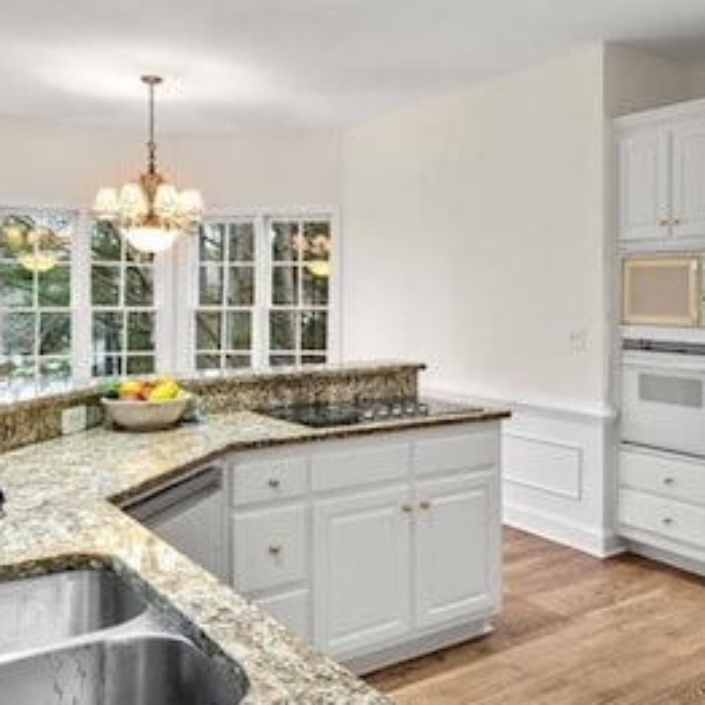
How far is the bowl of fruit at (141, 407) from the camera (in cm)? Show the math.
Edge pixels: (102, 406), (193, 396)
Physical size ~ 32.2 cm
Apparent size = sqrt((193 - 102)**2 + (406 - 396)**2) = 92 px
Focal length ~ 850 px
Depth = focal length * physical size / apparent size = 850 * 32.2 / 92 = 297.5 cm
